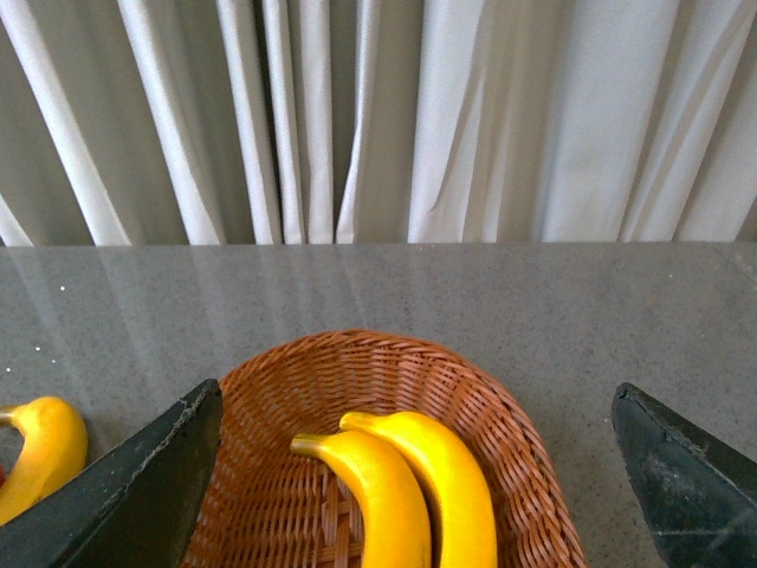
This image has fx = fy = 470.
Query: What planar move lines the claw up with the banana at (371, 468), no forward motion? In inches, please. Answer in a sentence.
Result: To center the banana at (371, 468) on the tool axis, the gripper moves 0.5 inches left and 6.6 inches down.
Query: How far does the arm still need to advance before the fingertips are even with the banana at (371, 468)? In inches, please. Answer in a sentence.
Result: Along where the gripper points, the separation between its tips and the banana at (371, 468) is 4.6 inches.
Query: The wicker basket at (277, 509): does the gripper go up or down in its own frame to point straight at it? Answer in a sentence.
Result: To aim directly at the wicker basket at (277, 509), the end effector must shift, in its own frame, down.
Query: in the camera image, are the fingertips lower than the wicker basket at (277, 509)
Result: No.
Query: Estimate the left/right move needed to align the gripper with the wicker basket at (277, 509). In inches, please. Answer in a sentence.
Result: Taken left-right from the claw, the wicker basket is located 2.9 inches left.
